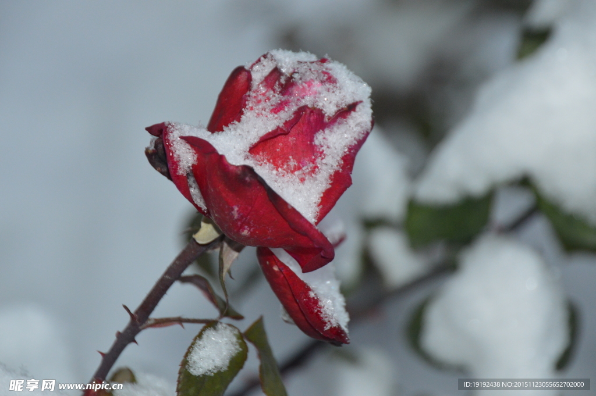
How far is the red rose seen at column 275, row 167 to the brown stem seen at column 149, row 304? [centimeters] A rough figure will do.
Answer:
Straight-line distance, the red rose seen at column 275, row 167 to the brown stem seen at column 149, row 304: 5 centimeters.
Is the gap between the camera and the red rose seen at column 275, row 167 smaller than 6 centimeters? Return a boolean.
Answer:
false
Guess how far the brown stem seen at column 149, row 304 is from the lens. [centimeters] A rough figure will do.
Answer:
Looking through the camera, the brown stem seen at column 149, row 304 is about 15 centimeters away.
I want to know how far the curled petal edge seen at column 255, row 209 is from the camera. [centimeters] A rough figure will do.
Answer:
The curled petal edge seen at column 255, row 209 sits 13 centimeters from the camera.
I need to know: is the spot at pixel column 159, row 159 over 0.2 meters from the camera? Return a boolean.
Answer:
false
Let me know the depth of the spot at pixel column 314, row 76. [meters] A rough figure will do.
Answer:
From the lens, the spot at pixel column 314, row 76 is about 0.14 meters away.
